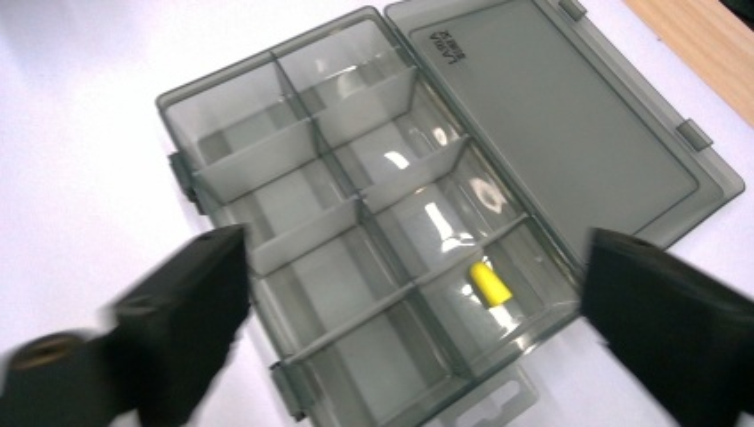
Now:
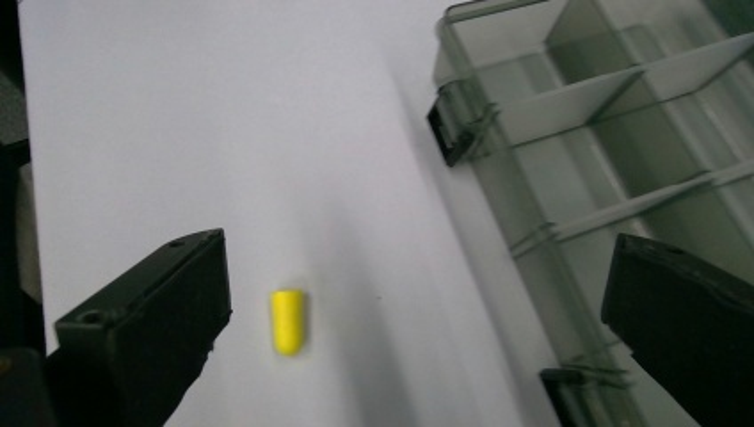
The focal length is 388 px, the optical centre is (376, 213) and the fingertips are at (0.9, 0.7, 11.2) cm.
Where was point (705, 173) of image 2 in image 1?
[359, 192]
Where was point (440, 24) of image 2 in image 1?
[157, 110]
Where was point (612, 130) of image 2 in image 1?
[329, 161]
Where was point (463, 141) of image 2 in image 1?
[194, 199]
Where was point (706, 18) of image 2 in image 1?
[394, 57]
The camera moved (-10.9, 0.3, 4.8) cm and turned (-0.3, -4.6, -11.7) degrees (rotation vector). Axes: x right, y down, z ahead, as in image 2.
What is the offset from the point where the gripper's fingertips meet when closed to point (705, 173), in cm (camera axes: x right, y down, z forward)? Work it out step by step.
Match in image 1: (359, 192)
Lens distortion: small
Corrected for the turn = (359, 192) rotated by (0.3, 4.6, 11.7) degrees = (395, 190)
Shift in x = 395 - 705 = -310 px
Pixels from centre = 395 - 376 = 19 px
Depth = (focal length * move right - pixels from centre * move ahead) / shift = (388 * (-10.9) - 19 * 4.8) / (-310) = (-4229.2 - 91.2) / (-310) = -4320.4 / (-310) = 13.9 cm
Right of the camera = (x - centre x) * depth / focal length = (705 - 376) * 13.9 / 388 = 11.8 cm
Down from the camera = (y - centre y) * depth / focal length = (173 - 213) * 13.9 / 388 = -1.4 cm
Offset = (right, down, depth) - fingertips = (11.8, -1.4, 13.9) - (0.9, 0.7, 11.2) = (10.9, -2.1, 2.7) cm
Would closing now pinch that exact spot? no
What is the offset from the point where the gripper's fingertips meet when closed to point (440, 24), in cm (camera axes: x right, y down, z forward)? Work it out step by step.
Match in image 1: (157, 110)
Lens distortion: small
Corrected for the turn = (157, 110) rotated by (0.3, 4.6, 11.7) degrees = (220, 74)
Shift in x = 220 - 440 = -220 px
Pixels from centre = 220 - 376 = -156 px
Depth = (focal length * move right - pixels from centre * move ahead) / shift = (388 * (-10.9) - (-156) * 4.8) / (-220) = (-4229.2 - (-748.8)) / (-220) = -3480.4 / (-220) = 15.8 cm
Right of the camera = (x - centre x) * depth / focal length = (440 - 376) * 15.8 / 388 = 2.6 cm
Down from the camera = (y - centre y) * depth / focal length = (24 - 213) * 15.8 / 388 = -7.7 cm
Offset = (right, down, depth) - fingertips = (2.6, -7.7, 15.8) - (0.9, 0.7, 11.2) = (1.7, -8.4, 4.6) cm
Would closing now pinch that exact spot? no
